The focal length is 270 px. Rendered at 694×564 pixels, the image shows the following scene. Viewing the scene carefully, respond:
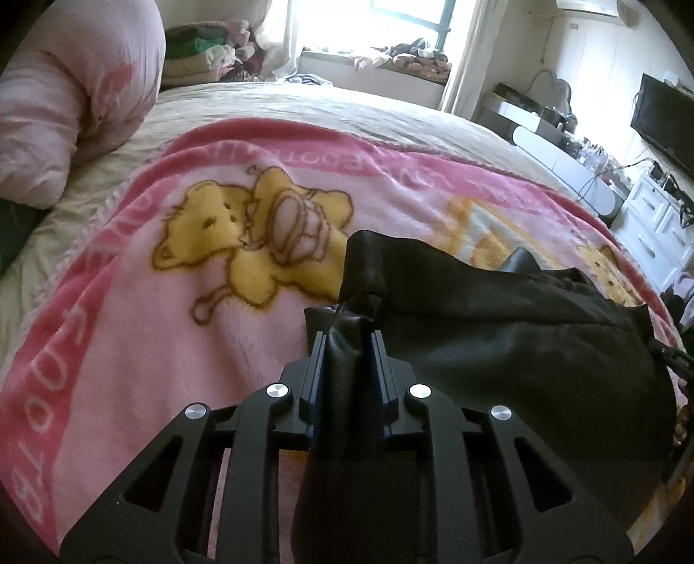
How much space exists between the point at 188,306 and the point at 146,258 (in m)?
0.073

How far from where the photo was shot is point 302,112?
24.68 inches

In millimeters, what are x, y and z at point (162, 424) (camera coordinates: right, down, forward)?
(-98, 79, 100)

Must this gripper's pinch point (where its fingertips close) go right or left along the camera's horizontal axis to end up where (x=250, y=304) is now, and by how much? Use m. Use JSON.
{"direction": "left", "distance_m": 0.063}

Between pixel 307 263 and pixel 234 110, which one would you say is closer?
pixel 307 263

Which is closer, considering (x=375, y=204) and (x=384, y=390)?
(x=384, y=390)

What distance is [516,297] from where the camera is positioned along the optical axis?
17.3 cm

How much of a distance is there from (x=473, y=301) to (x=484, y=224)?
19.0cm

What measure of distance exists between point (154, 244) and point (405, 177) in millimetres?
329

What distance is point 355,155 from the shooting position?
1.230 ft

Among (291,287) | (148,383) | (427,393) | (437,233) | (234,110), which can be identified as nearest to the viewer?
(427,393)

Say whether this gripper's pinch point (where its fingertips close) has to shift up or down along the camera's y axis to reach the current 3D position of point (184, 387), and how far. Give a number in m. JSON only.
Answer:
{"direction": "down", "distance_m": 0.027}

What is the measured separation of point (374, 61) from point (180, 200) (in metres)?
2.508

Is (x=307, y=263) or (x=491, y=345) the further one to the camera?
(x=307, y=263)

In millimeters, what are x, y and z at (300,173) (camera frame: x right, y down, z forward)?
(-56, -126, 310)

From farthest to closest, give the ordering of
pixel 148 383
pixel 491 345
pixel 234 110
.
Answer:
1. pixel 234 110
2. pixel 491 345
3. pixel 148 383

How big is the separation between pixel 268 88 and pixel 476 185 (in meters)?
1.049

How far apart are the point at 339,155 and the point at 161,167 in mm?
260

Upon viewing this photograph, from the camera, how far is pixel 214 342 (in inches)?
5.63

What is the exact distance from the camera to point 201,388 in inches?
4.79

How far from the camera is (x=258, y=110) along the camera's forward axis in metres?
0.604

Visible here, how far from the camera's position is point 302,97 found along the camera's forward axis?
82.1 cm

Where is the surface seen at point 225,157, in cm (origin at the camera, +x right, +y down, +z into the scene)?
(-16.7, -16.4, 31.5)

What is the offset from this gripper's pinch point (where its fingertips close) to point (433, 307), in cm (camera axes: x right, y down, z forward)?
(5.4, -1.5, 2.8)

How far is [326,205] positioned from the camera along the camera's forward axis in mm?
269

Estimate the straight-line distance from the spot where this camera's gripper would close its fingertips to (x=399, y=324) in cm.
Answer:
3.9

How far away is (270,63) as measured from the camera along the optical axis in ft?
5.203
